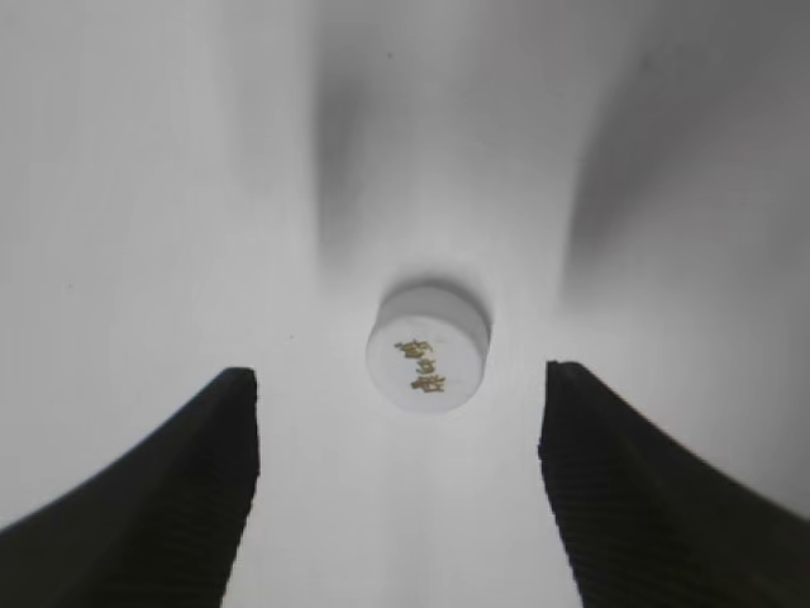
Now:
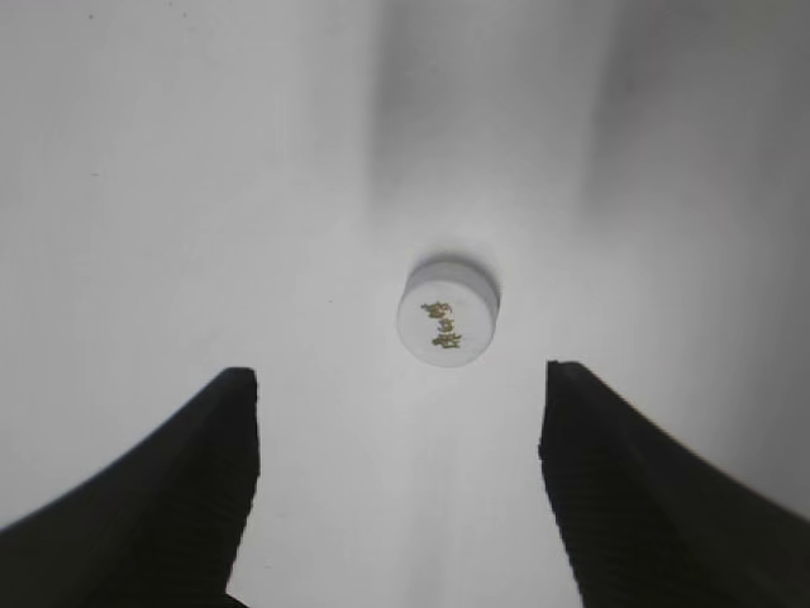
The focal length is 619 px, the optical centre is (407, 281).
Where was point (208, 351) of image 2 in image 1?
[157, 390]
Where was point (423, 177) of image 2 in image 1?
[390, 189]
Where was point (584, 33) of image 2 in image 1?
[584, 3]
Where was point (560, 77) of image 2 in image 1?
[555, 61]
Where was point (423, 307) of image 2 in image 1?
[397, 346]
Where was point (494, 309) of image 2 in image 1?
[483, 346]
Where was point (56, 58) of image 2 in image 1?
out of view
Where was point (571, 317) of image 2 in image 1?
[576, 348]
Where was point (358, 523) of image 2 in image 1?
[343, 568]
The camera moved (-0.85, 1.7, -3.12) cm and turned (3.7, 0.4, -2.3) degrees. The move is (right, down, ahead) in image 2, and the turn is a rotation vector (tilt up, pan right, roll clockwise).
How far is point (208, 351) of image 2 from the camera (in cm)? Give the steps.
Same point in image 1: (157, 390)
Lens distortion: small
With the camera's turn undone = (157, 390) rotated by (-3.7, -0.4, 2.3) degrees = (144, 422)
Shift in y = 422 − 351 = 71 px
Pixels from centre = 422 − 281 = 141 px
Depth = (focal length × move down − pixels from centre × move ahead) ÷ shift = (619 × 1.7 − 141 × (-3.12)) ÷ 71 = (1052.3 − (-439.92)) ÷ 71 = 1492.22 ÷ 71 = 21.0 cm
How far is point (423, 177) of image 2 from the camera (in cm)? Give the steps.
Same point in image 1: (390, 189)
Lens distortion: small
With the camera's turn undone = (390, 189) rotated by (-3.7, -0.4, 2.3) degrees = (389, 229)
Shift in y = 229 − 177 = 52 px
Pixels from centre = 229 − 281 = -52 px
Depth = (focal length × move down − pixels from centre × move ahead) ÷ shift = (619 × 1.7 − (-52) × (-3.12)) ÷ 52 = (1052.3 − 162.24) ÷ 52 = 890.06 ÷ 52 = 17.1 cm
